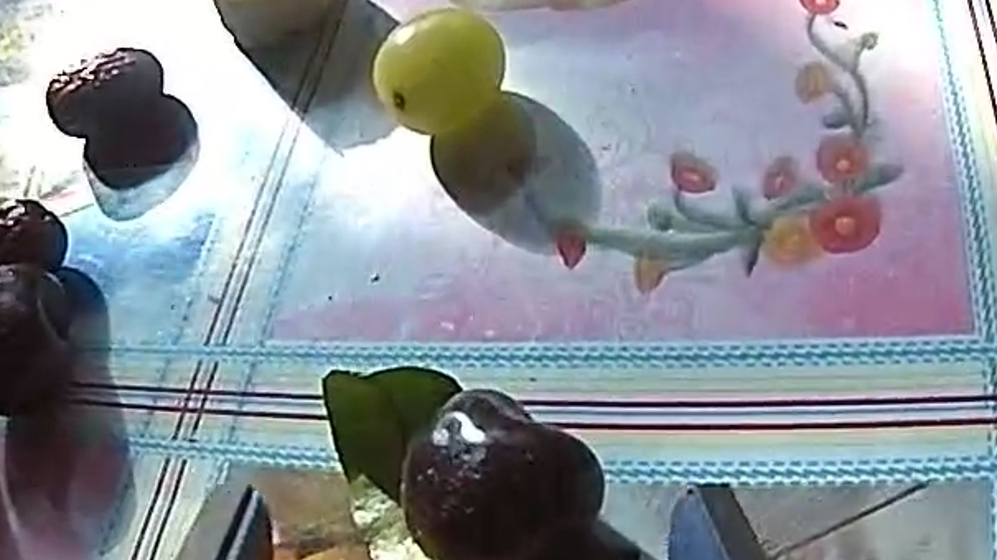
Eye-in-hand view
Of the green leaf at 379,410 and the green grape, the one with the larger depth is the green grape.
From the image, the width of the green grape is estimated at 2.6 cm.
